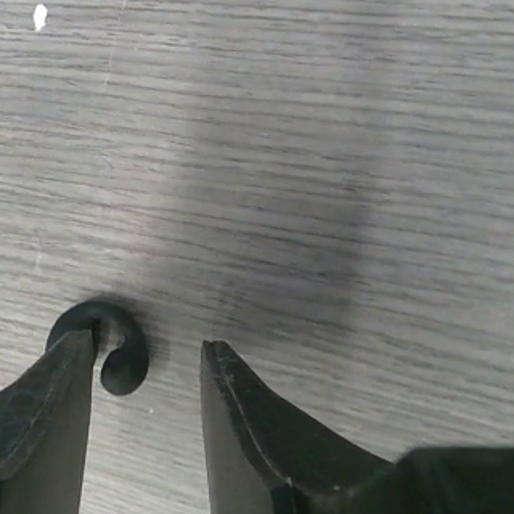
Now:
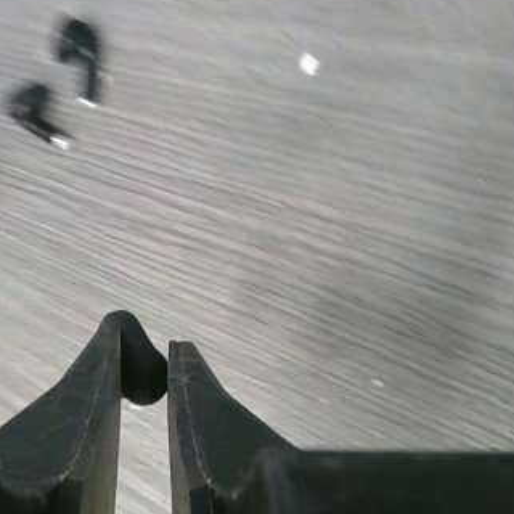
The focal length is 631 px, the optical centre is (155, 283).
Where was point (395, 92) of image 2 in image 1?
[147, 38]
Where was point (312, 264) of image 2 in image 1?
[101, 260]
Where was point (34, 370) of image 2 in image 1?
out of view
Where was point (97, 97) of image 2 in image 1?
out of view
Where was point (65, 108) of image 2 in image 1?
out of view
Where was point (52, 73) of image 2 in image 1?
out of view
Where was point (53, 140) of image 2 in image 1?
out of view
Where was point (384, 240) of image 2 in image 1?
[173, 219]
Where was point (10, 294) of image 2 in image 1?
out of view
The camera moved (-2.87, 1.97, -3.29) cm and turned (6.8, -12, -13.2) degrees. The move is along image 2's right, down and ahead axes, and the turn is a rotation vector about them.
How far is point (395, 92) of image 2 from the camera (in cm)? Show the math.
In image 1: (147, 38)
Lens distortion: small
Corrected for the turn = (147, 38) rotated by (-6.8, 12, 13.2) degrees = (325, 135)
Disparity in x = 325 - 395 = -70 px
Pixels from centre = 325 - 155 = 170 px
Depth = (focal length * move right - pixels from centre * move ahead) / disparity = (631 * (-2.87) - 170 * (-3.29)) / (-70) = (-1810.97 - (-559.3)) / (-70) = -1251.67 / (-70) = 17.9 cm
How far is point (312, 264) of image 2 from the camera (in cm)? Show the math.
In image 1: (101, 260)
Lens distortion: small
Corrected for the turn = (101, 260) rotated by (-6.8, 12, 13.2) degrees = (231, 338)
Disparity in x = 231 - 312 = -81 px
Pixels from centre = 231 - 155 = 76 px
Depth = (focal length * move right - pixels from centre * move ahead) / disparity = (631 * (-2.87) - 76 * (-3.29)) / (-81) = (-1810.97 - (-250.04)) / (-81) = -1560.93 / (-81) = 19.3 cm
